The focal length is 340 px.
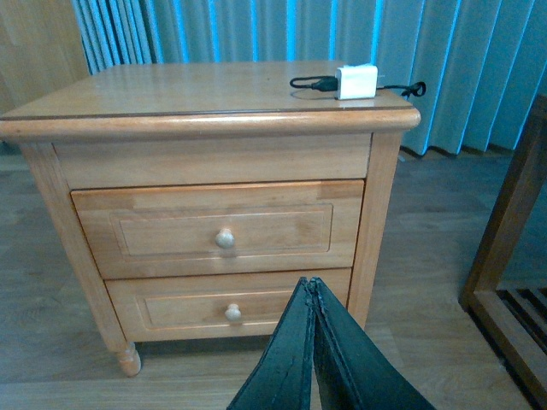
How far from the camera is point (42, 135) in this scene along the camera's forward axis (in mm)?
369

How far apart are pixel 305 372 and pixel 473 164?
1740mm

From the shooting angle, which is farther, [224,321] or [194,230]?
[224,321]

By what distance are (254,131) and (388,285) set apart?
2.071ft

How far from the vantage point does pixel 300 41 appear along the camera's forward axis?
1.35 meters

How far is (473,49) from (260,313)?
1.47 metres

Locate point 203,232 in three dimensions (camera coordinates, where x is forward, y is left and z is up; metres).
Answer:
(0.461, 0.095, -0.032)

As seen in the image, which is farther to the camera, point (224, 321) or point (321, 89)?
point (224, 321)

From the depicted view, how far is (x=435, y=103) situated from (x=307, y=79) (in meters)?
1.27

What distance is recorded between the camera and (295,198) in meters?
0.44

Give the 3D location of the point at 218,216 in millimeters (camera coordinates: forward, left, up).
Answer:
(449, 73, -10)

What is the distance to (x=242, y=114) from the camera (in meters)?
0.38

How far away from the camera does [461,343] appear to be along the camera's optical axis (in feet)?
2.31

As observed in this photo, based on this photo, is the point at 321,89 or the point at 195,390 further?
the point at 195,390

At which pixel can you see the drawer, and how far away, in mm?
(220, 225), 458 mm

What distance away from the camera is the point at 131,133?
14.81 inches

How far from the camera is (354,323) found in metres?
0.08

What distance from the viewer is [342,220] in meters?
0.47
